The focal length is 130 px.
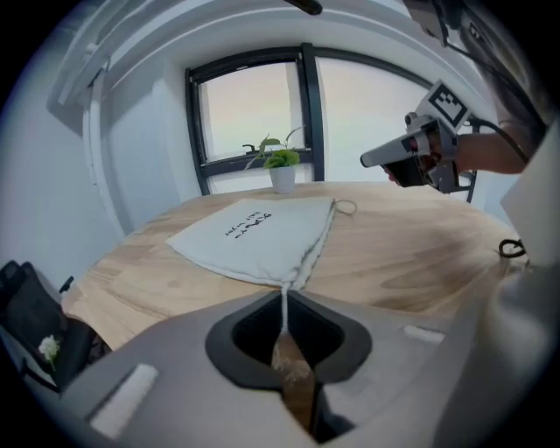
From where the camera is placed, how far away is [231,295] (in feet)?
0.41

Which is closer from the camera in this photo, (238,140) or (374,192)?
(374,192)

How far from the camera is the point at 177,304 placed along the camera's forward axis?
0.367ft

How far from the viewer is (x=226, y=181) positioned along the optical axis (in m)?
0.99

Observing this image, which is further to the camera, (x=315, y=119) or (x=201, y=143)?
(x=201, y=143)

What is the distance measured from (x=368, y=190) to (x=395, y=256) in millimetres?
397

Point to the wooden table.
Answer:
(420, 255)

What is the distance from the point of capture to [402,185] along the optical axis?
0.587 feet

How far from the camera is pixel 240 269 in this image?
15.0cm

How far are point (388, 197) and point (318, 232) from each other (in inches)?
13.98

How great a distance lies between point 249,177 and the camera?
0.97 meters

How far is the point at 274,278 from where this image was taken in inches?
5.25

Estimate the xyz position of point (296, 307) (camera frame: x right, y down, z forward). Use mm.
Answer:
(10, 61, 89)

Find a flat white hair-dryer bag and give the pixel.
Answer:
[255,232]

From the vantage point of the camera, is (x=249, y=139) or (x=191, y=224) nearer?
(x=191, y=224)

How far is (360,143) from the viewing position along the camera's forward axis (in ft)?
2.67

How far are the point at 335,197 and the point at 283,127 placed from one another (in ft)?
2.52

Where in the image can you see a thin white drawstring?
(284,306)

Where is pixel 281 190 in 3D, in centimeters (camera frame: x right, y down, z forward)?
(-0.5, -13.4, 49.3)

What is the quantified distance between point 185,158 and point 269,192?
2.430ft
